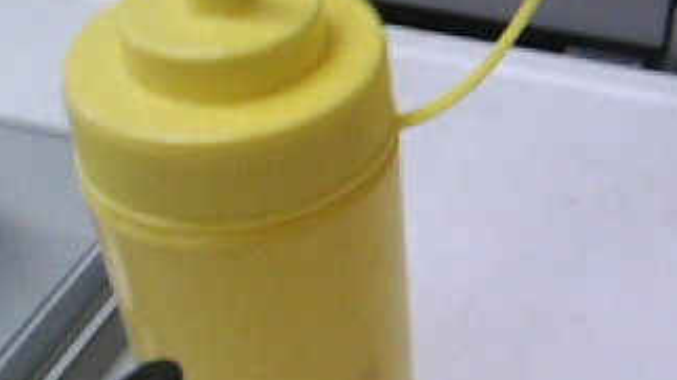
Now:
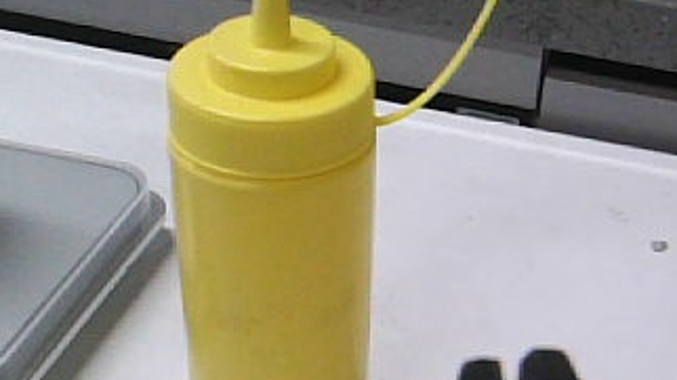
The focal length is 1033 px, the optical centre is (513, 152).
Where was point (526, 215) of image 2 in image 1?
[651, 191]
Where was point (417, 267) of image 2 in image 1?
[507, 268]
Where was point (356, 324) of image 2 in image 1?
out of view
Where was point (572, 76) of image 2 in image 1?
out of view
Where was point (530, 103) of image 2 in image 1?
[657, 40]
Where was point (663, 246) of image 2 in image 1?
out of view
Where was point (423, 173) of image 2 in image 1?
[521, 134]
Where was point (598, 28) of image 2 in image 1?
out of view
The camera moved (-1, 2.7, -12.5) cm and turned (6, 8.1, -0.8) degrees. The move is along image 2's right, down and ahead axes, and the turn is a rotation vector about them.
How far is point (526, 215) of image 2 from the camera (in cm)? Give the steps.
Match in image 1: (651, 191)
Lens distortion: small
Corrected for the turn = (651, 191) rotated by (-6, -8.1, 0.8) degrees = (503, 300)
Parallax in y = 300 - 215 = 85 px
Pixels from centre = 300 - 152 = 148 px
Depth = (focal length × move down - pixels from centre × move ahead) / parallax = (1033 × 2.7 - 148 × (-12.5)) / 85 = (2789.1 - (-1850)) / 85 = 4639.1 / 85 = 54.6 cm
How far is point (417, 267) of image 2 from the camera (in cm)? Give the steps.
Match in image 1: (507, 268)
Lens distortion: small
Corrected for the turn = (507, 268) rotated by (-6, -8.1, 0.8) degrees = (356, 380)
Parallax in y = 380 - 267 = 113 px
Pixels from centre = 380 - 152 = 228 px
Depth = (focal length × move down - pixels from centre × move ahead) / parallax = (1033 × 2.7 - 228 × (-12.5)) / 113 = (2789.1 - (-2850)) / 113 = 5639.1 / 113 = 49.9 cm
